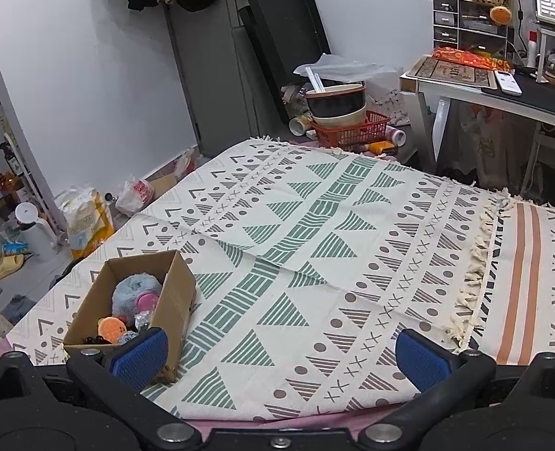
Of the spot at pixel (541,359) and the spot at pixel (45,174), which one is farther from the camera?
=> The spot at pixel (45,174) sits farther back.
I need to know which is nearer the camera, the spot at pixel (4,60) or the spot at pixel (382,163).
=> The spot at pixel (382,163) is closest.
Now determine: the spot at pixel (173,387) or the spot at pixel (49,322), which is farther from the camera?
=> The spot at pixel (49,322) is further away.
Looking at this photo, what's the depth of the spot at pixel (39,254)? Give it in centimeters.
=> I'd say 146.6 centimetres.
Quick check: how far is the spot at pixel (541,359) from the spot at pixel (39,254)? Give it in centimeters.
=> roughly 187.5 centimetres
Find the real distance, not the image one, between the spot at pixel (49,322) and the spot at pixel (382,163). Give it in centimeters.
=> I get 82.9 centimetres.
